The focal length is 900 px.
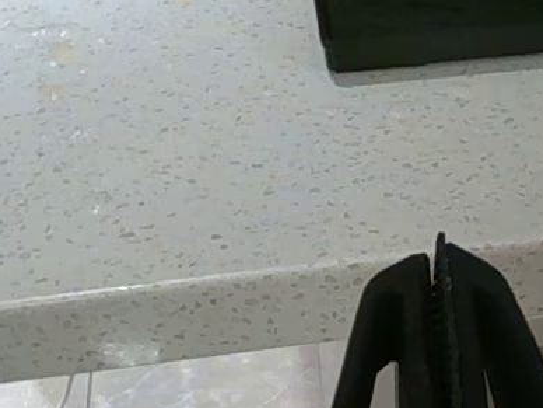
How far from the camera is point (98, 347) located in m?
0.338

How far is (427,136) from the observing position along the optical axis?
389mm

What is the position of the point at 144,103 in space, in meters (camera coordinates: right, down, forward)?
(-0.058, -0.045, 0.433)

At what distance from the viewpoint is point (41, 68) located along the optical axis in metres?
0.466

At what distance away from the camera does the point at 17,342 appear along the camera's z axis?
0.333m

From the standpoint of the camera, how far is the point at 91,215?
0.370 metres

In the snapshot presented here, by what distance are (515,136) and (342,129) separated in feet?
0.243

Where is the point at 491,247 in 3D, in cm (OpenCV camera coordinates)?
(7.9, 1.6, 32.5)

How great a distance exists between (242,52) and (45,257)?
15.9cm

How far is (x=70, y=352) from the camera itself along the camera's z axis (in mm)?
337

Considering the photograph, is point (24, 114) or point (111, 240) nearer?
point (111, 240)

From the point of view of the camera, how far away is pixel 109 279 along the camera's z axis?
34.0 cm

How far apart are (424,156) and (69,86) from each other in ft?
0.583

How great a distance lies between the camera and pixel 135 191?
38.0 centimetres

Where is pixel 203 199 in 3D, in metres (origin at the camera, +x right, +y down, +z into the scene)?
(-0.027, -0.001, 0.370)

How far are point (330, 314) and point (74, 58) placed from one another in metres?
0.213

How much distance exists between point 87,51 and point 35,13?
0.055 metres

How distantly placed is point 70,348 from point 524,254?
0.169m

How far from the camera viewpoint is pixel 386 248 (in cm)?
33.5
